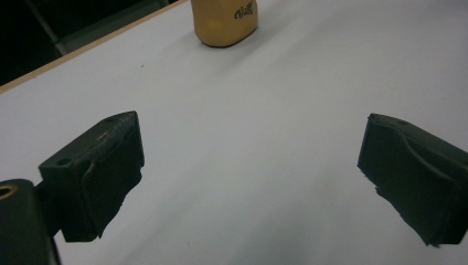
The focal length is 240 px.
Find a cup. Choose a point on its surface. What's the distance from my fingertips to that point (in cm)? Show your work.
Where the fingertips would meet: at (255, 136), depth ≈ 11.2 cm
Cup: at (224, 22), depth ≈ 27.2 cm
Forward = object depth - fingertip depth = 27.2 - 11.2 = 16.0 cm
Right of the fingertips ≈ -2.1 cm
Down from the fingertips ≈ -12.7 cm
Straight-line distance = √(forward² + right² + down²) = √(16.0² + (-2.1)² + (-12.7)²) = 20.5 cm
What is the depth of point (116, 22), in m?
1.561
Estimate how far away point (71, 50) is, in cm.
141.5
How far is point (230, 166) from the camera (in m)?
0.168
